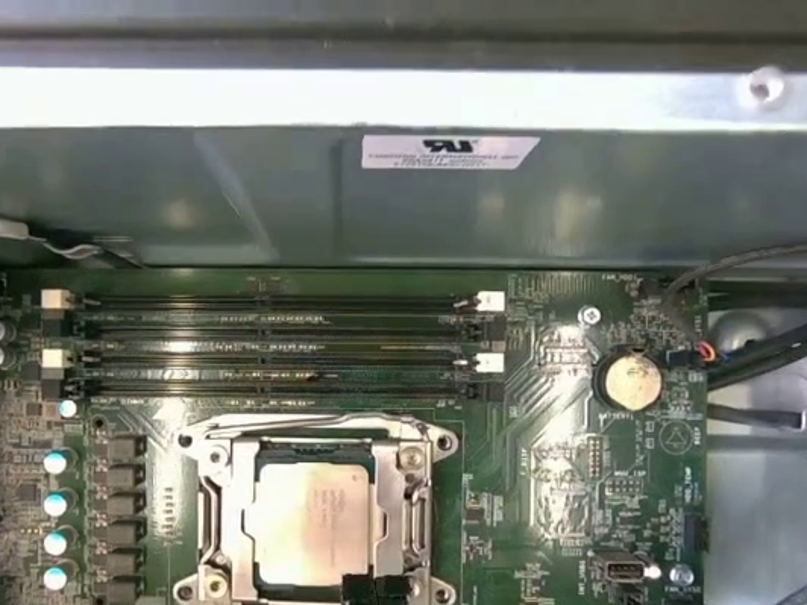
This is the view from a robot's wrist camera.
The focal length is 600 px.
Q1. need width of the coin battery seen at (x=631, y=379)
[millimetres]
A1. 24

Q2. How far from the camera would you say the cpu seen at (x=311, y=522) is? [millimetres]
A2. 211

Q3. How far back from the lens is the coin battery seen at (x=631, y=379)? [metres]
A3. 0.212

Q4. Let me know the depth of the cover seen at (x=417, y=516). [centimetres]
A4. 21.2

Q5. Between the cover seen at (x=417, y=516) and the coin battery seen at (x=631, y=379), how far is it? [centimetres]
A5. 9.0

